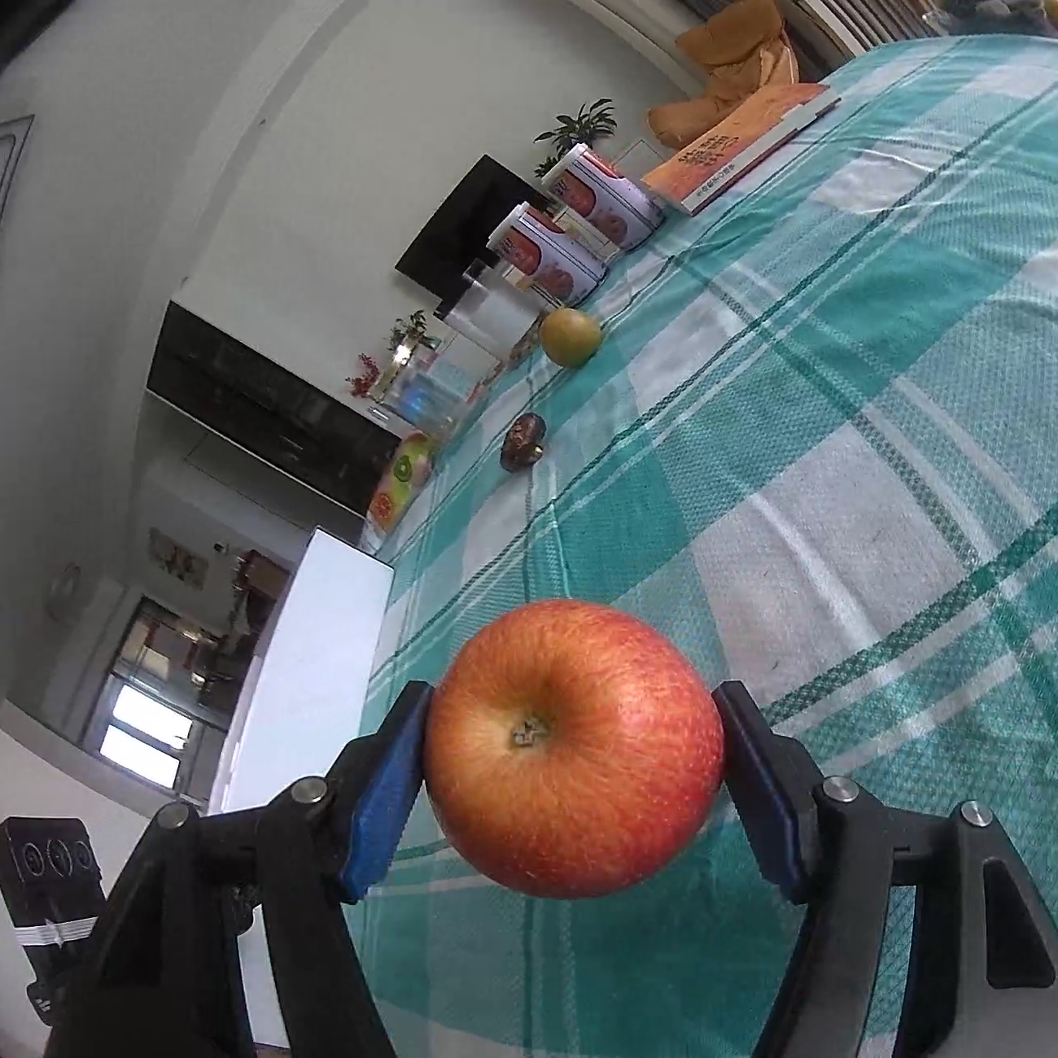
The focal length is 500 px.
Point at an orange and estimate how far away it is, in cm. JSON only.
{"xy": [568, 336], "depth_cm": 35.5}
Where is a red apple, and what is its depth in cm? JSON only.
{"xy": [574, 748], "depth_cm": 8.1}
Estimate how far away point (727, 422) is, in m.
0.204
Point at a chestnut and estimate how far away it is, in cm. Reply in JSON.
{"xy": [524, 439], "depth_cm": 33.2}
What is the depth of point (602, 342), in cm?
36.8
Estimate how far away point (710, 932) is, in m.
0.102
